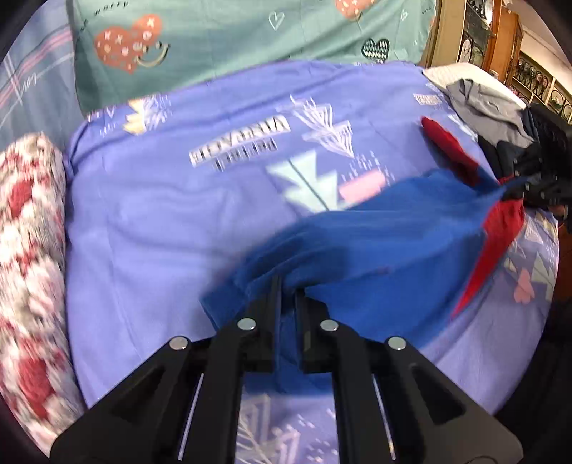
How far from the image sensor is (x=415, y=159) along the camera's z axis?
352mm

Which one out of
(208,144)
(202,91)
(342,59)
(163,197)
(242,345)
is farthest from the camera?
(342,59)

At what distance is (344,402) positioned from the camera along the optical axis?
0.140 feet

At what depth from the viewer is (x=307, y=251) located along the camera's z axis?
0.134m

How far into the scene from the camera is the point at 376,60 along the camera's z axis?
23.00 inches

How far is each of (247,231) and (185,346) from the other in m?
0.213

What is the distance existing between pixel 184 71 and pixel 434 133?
58.2 centimetres

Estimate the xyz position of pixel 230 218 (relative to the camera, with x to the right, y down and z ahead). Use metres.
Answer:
(-0.072, -0.012, 0.278)

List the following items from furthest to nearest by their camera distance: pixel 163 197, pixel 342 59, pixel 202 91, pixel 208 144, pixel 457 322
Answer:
pixel 342 59, pixel 202 91, pixel 208 144, pixel 163 197, pixel 457 322

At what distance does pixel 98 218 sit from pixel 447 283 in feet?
1.673

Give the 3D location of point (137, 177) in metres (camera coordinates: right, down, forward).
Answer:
(-0.240, -0.083, 0.293)

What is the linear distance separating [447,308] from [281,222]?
0.238 meters

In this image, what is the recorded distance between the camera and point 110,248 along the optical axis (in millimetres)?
238

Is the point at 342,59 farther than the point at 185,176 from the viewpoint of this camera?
Yes

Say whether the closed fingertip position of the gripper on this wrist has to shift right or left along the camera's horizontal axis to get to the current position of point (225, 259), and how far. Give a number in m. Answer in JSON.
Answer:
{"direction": "left", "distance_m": 0.070}

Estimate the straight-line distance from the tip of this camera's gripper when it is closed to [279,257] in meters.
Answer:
0.019

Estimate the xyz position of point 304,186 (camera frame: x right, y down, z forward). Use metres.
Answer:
(0.026, -0.059, 0.309)

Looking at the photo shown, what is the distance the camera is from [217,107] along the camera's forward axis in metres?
0.371

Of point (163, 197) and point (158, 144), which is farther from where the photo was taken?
point (158, 144)

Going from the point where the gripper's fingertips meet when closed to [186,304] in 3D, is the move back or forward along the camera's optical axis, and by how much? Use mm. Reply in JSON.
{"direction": "forward", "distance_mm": 88}

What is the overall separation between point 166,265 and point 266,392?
0.185 m

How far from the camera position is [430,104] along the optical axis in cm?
49.5

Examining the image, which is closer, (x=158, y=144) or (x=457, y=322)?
(x=457, y=322)

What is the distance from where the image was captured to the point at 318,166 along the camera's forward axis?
1.083ft

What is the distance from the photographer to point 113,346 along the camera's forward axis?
182 millimetres

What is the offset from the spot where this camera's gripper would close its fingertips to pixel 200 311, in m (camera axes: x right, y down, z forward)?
(-0.093, 0.057, 0.086)

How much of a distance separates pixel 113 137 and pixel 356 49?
2.441 ft
